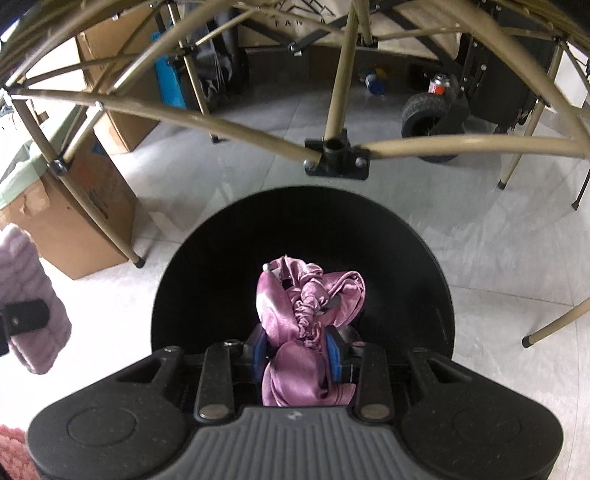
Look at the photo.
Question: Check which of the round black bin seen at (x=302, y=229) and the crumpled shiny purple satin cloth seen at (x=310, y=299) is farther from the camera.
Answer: the round black bin

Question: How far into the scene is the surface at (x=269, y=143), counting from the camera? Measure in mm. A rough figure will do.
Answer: ~188 mm

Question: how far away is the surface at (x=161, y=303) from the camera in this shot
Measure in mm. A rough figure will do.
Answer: ~192 mm

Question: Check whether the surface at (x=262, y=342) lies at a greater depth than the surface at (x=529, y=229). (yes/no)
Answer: no

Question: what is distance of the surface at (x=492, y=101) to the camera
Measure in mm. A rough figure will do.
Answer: ~527 mm

